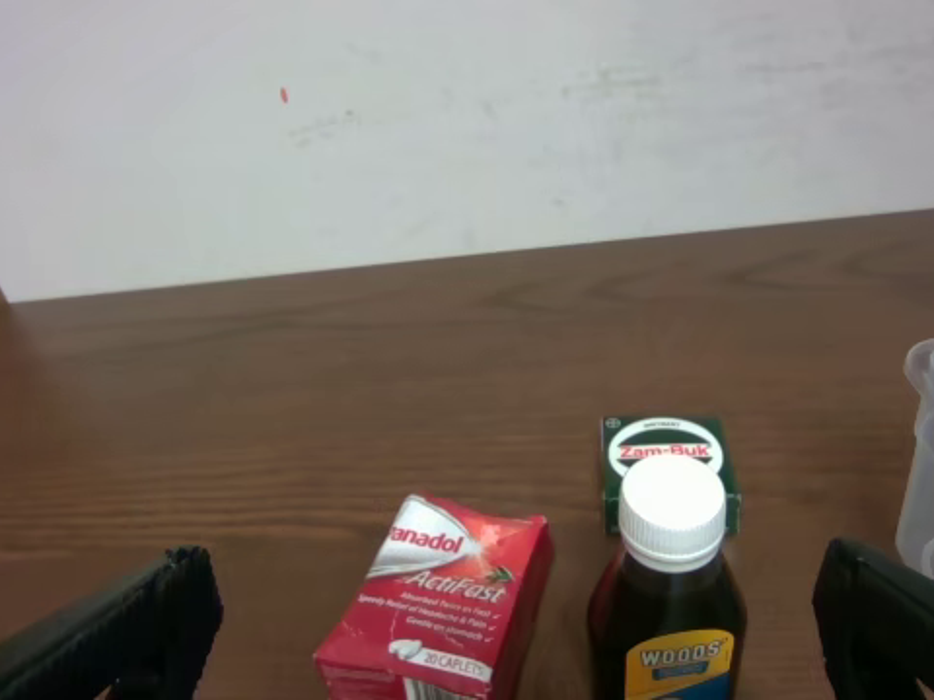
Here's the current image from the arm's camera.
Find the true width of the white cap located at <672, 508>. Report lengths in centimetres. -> That'd be about 3 centimetres.
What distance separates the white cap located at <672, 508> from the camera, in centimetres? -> Looks like 18 centimetres.
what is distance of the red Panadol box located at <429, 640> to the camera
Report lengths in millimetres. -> Somewhere near 235 millimetres.
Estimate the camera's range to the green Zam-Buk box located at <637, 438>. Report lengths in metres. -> About 0.33 metres.
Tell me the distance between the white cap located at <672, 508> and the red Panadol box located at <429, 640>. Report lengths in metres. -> It's about 0.11 metres.
